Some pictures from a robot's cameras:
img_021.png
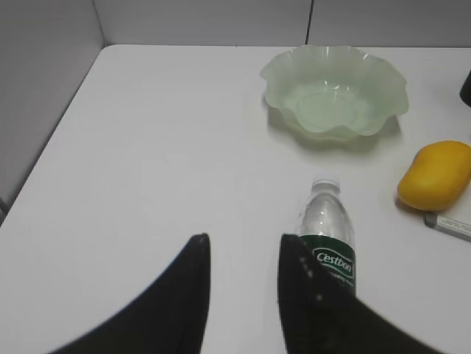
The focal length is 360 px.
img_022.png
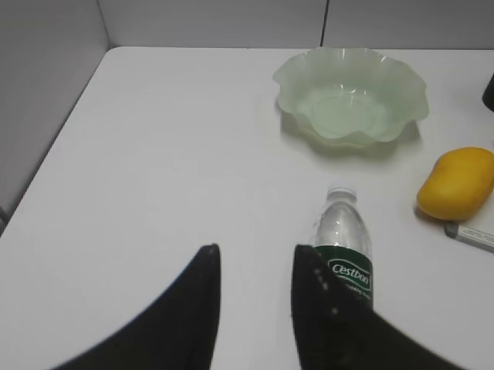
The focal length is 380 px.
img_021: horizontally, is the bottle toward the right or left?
Right
